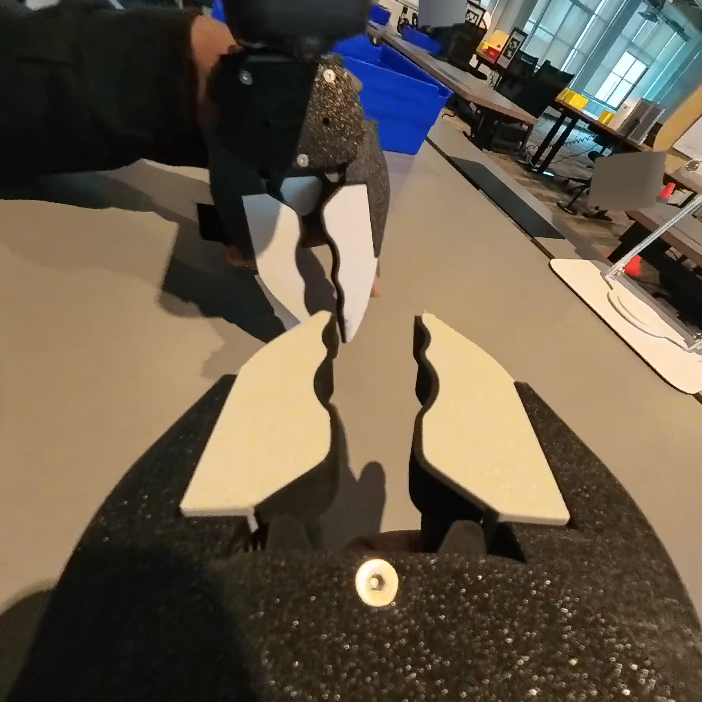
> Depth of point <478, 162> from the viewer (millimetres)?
In camera coordinates, point <478, 162> has a depth of 678 mm.
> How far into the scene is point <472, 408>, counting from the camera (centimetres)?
Point <472, 408> sits 8.1 cm from the camera.
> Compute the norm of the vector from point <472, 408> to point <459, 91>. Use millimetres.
Point <472, 408> and point <459, 91> are 2588 mm apart.
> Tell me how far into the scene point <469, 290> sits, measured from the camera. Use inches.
The camera is separated from point <469, 290> by 13.8 in.
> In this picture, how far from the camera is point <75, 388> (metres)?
Looking through the camera, point <75, 388> is about 0.179 m away.
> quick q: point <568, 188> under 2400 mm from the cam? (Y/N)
N.
